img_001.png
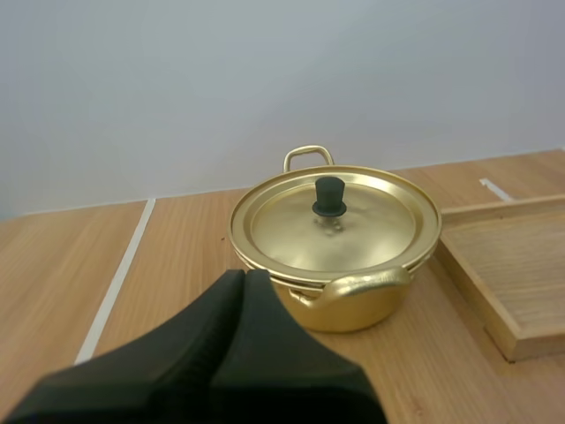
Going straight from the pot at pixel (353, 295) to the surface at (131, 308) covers 0.22 meters.
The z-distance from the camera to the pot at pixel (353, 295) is 0.20 meters.
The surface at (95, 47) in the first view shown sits 0.38 meters from the camera.
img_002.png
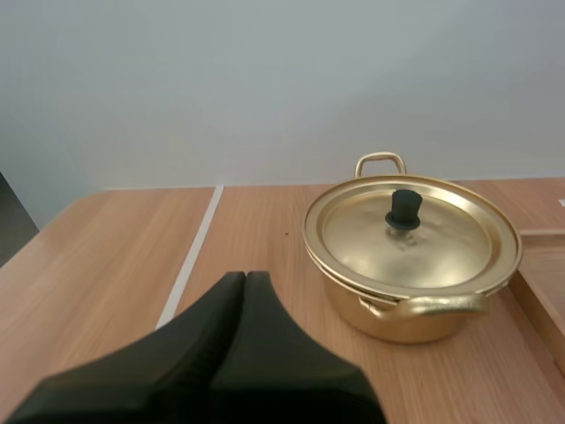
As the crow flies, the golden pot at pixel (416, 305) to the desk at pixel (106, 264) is 0.34 meters.
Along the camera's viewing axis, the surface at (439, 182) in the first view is 0.46 meters out.
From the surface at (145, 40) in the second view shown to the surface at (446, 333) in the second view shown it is 0.44 meters.
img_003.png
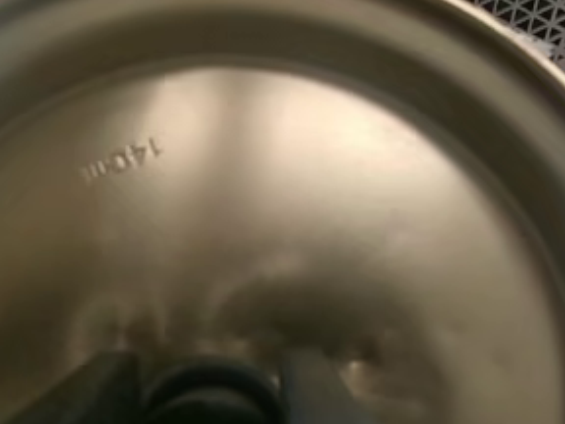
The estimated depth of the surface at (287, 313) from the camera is 0.14 meters.
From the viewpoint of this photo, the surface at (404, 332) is 0.14 meters away.
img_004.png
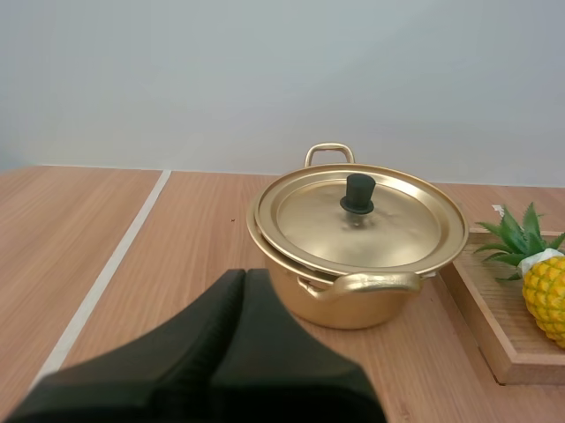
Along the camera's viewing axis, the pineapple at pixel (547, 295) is 0.25 meters out.
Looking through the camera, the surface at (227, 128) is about 0.46 meters away.
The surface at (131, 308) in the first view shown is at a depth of 0.32 meters.
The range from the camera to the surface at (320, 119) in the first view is 0.45 meters.
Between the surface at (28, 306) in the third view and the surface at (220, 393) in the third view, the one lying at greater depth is the surface at (28, 306) in the third view.
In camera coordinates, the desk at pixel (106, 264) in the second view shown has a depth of 0.39 meters.
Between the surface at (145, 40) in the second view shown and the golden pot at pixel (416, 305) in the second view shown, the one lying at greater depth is the surface at (145, 40) in the second view shown.
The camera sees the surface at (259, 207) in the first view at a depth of 0.31 meters.
